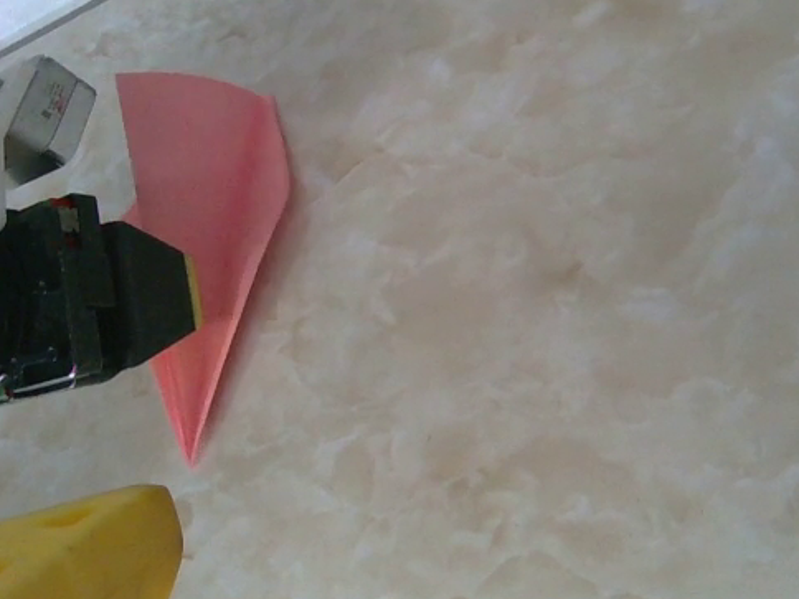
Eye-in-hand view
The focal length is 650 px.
Q1. whats the distance to the pink-red paper at x=207, y=152 from the gripper fingers
Answer in a sentence.
A1. The gap from the gripper tips to the pink-red paper at x=207, y=152 is around 306 mm.

